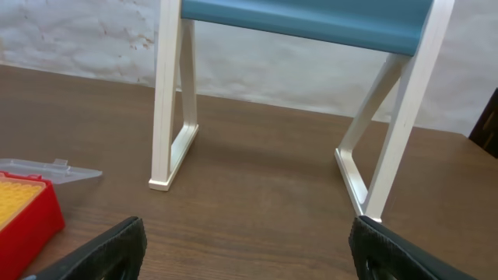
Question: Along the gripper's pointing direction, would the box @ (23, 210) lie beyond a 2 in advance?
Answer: yep

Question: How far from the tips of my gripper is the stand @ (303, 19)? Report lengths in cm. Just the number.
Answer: 24.4

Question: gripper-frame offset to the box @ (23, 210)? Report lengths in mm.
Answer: 197 to the left, 84 down, 88 forward

